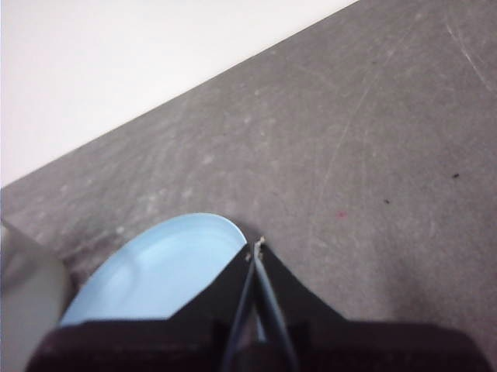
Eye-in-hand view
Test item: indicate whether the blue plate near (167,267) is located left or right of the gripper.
left
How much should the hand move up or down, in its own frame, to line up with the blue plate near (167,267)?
down: 5.1 inches
